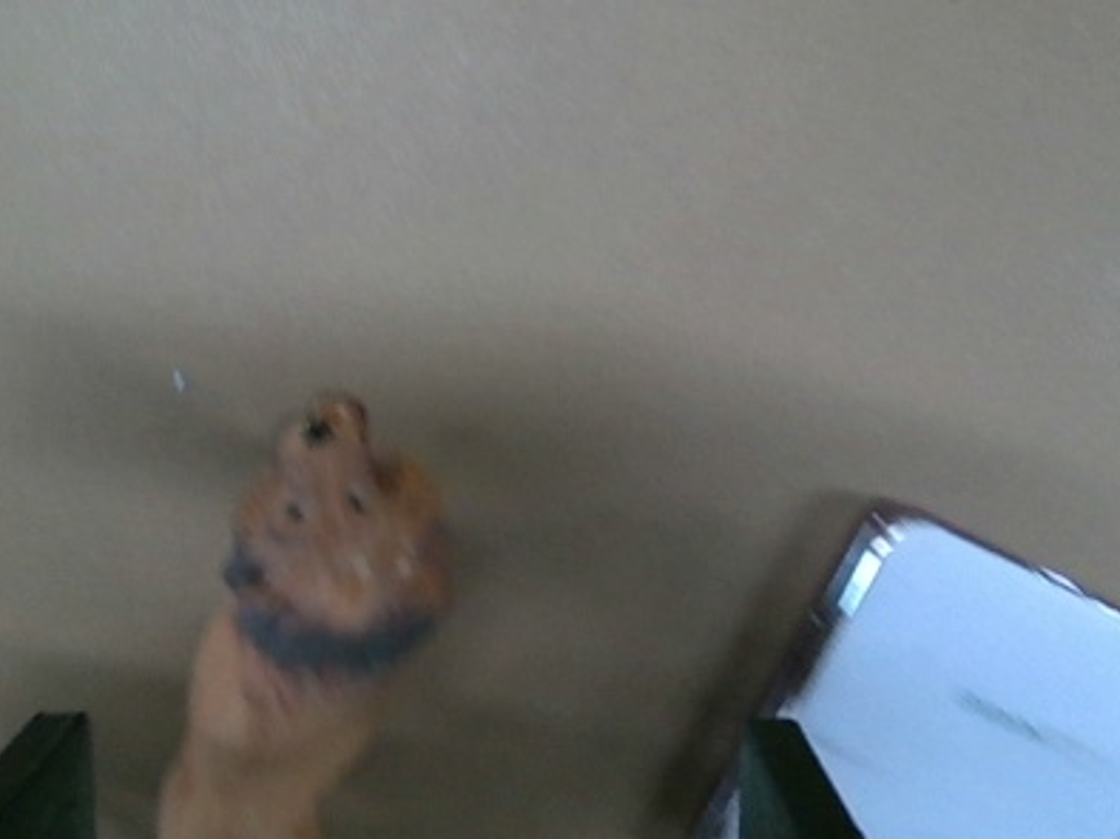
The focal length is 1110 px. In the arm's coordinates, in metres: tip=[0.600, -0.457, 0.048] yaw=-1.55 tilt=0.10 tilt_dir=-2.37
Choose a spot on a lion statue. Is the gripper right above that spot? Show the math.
Lion statue: pixel (291, 698)
Spot straight below the gripper: (419, 671)
Gap right in the picture ~ -0.021 m
Gap up in the picture ~ -0.001 m
Picture right, in the arm's axes = (cos(yaw), sin(yaw)) = (cos(-1.55), sin(-1.55)) = (0.021, -1.000)
Picture up, in the arm's axes = (-sin(yaw), cos(yaw)) = (1.000, 0.021)
Move = gap right * picture right + gap up * picture up = -0.021 * (0.021, -1.000) + (-0.001) * (1.000, 0.021) = (-0.001, 0.021) m
Goal = tip + move = (0.600, -0.457) + (-0.001, 0.021) = (0.599, -0.436) m
Distance to move = sqrt((-0.001)**2 + 0.021**2) = 0.021 m
Lined up (within 0.02 m)? 0.021 >= 0.02, so no
